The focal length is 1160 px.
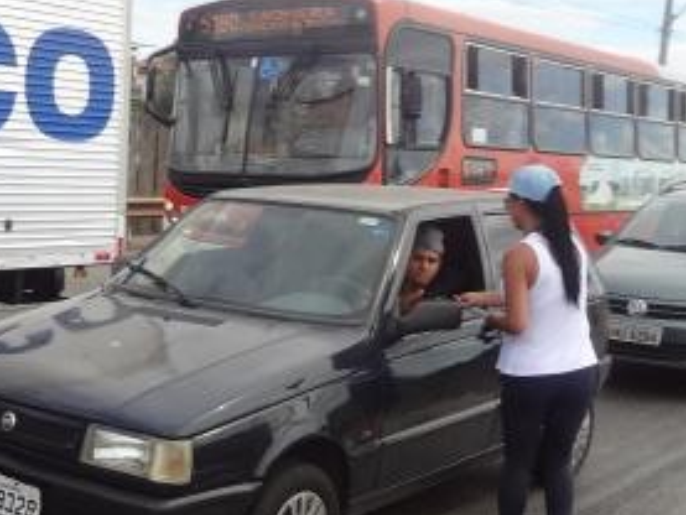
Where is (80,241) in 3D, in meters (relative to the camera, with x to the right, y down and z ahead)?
(-1.90, -0.12, 8.27)

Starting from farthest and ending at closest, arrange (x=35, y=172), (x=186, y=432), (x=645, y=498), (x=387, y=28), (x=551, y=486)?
(x=387, y=28)
(x=35, y=172)
(x=645, y=498)
(x=551, y=486)
(x=186, y=432)

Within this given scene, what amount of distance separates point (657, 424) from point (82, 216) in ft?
14.1

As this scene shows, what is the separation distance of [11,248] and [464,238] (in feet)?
11.6

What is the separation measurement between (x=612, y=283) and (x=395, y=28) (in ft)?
10.4

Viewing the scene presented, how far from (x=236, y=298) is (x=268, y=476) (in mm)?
1071

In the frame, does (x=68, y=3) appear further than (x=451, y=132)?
No

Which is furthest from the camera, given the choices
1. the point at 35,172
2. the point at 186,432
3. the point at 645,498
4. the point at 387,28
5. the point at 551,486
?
the point at 387,28

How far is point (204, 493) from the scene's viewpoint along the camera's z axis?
392 cm

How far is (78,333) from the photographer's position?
4681 mm

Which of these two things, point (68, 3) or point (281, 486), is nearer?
point (281, 486)

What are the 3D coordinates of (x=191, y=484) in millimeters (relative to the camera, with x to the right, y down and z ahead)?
(-511, 767, 3870)

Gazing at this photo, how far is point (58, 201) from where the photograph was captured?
8089 mm

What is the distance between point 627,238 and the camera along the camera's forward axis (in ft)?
34.1

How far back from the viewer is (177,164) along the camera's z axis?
11.3 metres

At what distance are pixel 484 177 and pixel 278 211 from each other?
6730 millimetres

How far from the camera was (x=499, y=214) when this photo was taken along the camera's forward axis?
603 cm

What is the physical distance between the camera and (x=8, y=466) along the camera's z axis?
13.4ft

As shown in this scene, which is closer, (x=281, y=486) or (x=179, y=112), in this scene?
(x=281, y=486)

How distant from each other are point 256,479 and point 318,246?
1.44 m

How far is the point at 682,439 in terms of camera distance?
781cm

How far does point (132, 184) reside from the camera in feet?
71.1

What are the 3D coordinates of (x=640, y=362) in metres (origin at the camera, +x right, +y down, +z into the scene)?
(2.25, 0.81, 9.09)
